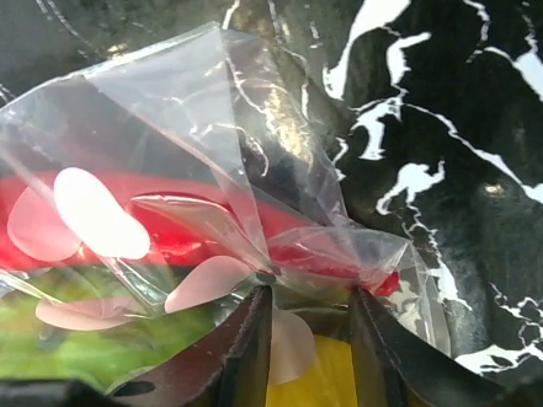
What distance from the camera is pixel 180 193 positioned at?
0.142 m

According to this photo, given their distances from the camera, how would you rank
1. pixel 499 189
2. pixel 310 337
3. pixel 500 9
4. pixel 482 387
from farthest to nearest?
pixel 310 337
pixel 499 189
pixel 500 9
pixel 482 387

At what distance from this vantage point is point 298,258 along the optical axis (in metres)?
0.141

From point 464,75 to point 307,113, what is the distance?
0.041 meters

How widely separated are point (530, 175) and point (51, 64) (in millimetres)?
137

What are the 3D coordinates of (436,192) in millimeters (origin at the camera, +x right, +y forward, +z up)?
(46, 131, 3)

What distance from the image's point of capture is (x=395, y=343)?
0.095 metres

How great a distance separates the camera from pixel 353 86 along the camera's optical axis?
122mm

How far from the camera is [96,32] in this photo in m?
0.137

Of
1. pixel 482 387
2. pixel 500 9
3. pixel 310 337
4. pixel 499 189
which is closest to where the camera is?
pixel 482 387

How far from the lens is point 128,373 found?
0.141 m

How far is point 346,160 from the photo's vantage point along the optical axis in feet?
0.440

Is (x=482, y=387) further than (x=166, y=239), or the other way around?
(x=166, y=239)

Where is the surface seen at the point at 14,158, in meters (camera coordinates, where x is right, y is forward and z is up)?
(-0.080, 0.159, 0.014)

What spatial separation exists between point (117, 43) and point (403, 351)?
0.355 feet

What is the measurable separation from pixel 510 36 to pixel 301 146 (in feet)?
0.192

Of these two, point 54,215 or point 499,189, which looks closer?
point 499,189

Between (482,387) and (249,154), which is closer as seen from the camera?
(482,387)

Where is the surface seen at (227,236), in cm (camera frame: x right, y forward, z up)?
(-1.3, 14.1, -1.0)

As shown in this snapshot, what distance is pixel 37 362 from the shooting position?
14.7 centimetres

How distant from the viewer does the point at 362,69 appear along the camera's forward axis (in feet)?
0.389

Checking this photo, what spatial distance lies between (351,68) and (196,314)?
0.273 ft
